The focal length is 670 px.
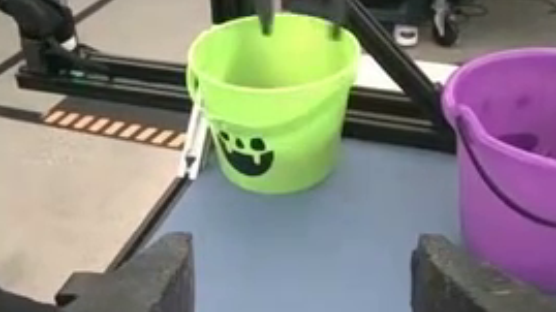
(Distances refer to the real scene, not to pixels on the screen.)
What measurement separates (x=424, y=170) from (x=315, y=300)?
0.190 metres

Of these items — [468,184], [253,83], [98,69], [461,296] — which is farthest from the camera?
[98,69]

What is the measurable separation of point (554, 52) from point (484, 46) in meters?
2.335

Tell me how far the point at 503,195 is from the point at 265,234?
0.656ft

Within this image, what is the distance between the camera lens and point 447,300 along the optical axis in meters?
0.092

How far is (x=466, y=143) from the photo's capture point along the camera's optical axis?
0.437 metres

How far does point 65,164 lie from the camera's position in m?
2.119

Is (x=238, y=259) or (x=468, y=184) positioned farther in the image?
(x=238, y=259)

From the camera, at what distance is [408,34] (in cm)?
285.6

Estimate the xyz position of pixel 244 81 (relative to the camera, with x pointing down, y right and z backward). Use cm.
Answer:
(-7.1, -3.3, -63.6)

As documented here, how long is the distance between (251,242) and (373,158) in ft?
0.532

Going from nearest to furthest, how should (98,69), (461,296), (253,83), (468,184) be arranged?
(461,296), (468,184), (253,83), (98,69)

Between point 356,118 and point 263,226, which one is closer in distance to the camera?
point 263,226

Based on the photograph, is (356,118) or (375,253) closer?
(375,253)

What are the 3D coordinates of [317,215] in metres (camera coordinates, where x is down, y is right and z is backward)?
(0.050, 0.032, -0.568)

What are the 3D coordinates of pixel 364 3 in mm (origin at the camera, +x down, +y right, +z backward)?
(-673, 377, -2948)

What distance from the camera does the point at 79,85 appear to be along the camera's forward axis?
2.444 ft

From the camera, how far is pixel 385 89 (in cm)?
70.2

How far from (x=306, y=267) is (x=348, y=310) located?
53 millimetres

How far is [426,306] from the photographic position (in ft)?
0.325

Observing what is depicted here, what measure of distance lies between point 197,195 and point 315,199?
10.5cm

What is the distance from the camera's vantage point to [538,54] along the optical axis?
1.689ft

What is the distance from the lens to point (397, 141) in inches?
25.77
